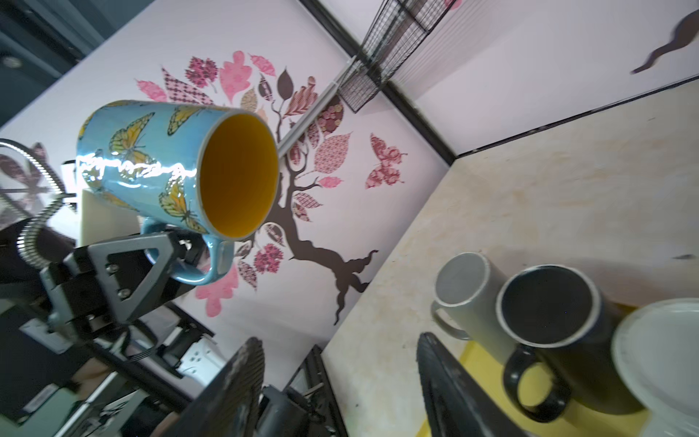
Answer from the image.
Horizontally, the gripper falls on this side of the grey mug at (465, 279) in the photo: left
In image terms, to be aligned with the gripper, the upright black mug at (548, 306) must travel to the left.
